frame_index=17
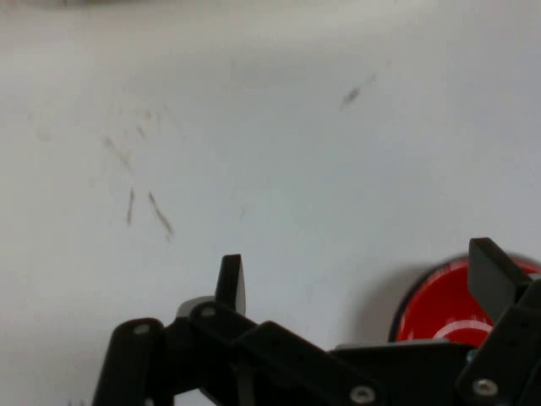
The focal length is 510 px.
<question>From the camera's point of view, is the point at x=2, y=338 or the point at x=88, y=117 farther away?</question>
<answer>point at x=88, y=117</answer>
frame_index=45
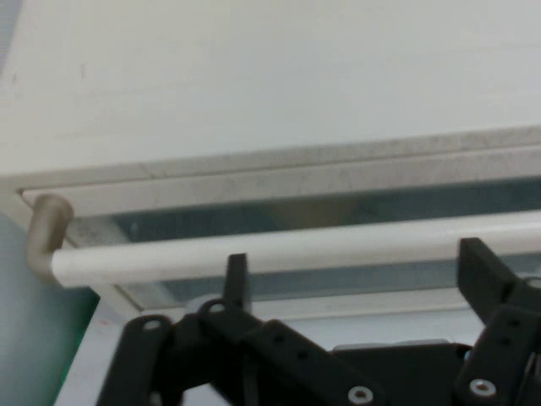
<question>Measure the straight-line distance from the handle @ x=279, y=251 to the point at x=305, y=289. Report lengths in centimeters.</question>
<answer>23.9</answer>
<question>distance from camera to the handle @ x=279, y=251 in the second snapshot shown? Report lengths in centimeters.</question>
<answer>26.5</answer>
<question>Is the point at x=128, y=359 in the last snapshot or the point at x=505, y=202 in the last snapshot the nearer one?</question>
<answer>point at x=128, y=359 in the last snapshot</answer>
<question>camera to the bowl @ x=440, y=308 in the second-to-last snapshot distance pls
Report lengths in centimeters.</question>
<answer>36.8</answer>
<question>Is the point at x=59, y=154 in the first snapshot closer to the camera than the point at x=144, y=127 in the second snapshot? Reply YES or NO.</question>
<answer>NO.</answer>
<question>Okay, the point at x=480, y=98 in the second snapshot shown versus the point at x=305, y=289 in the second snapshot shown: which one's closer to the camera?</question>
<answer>point at x=480, y=98 in the second snapshot shown</answer>
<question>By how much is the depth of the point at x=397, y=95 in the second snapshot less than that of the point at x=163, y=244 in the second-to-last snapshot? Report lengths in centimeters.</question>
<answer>13.7</answer>
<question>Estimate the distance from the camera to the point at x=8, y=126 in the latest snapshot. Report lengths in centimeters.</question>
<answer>29.8</answer>
